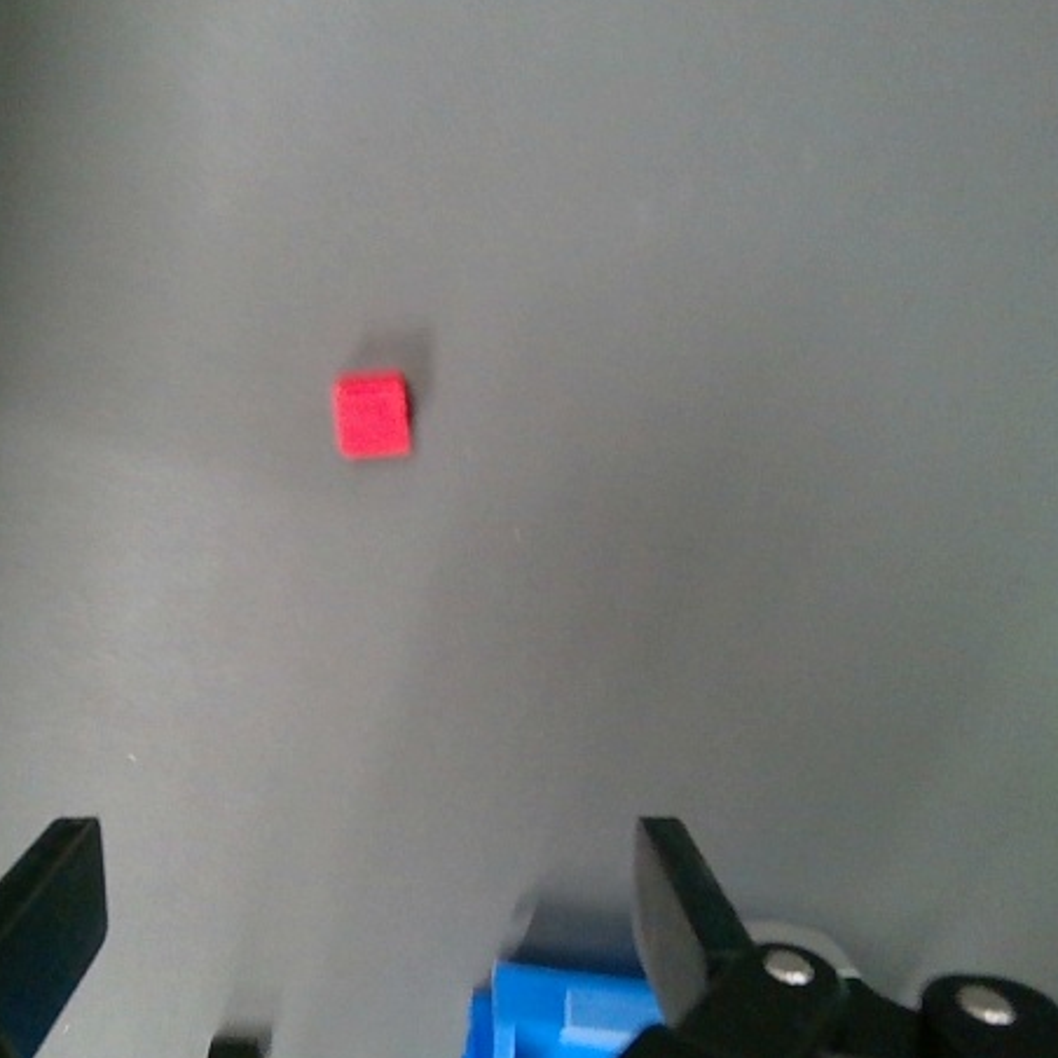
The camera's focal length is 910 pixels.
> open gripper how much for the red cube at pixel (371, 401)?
About 3.9 cm.
